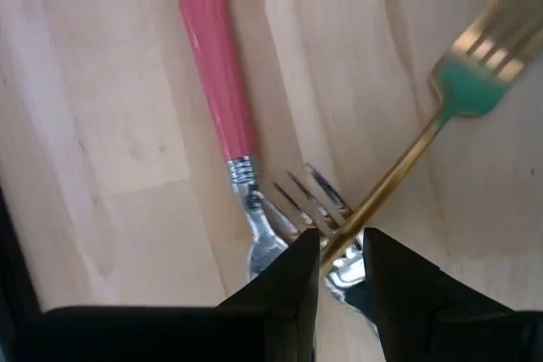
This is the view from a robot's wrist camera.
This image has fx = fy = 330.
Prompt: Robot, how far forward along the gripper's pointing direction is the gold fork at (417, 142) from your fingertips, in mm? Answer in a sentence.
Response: The axial distance from the jaws to the gold fork at (417, 142) is 22 millimetres.

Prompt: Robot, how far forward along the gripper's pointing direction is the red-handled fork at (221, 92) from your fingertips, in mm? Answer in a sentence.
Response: The axial distance from the jaws to the red-handled fork at (221, 92) is 33 millimetres.

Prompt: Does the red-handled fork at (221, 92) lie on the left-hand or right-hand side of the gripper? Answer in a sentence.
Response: The lateral correction needed for the red-handled fork at (221, 92) is to the left.

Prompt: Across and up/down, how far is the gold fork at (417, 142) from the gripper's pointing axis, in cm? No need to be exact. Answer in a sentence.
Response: The in-plane displacement from the gripper axis to the gold fork at (417, 142) amounts to 3 centimetres right and 3 centimetres up.

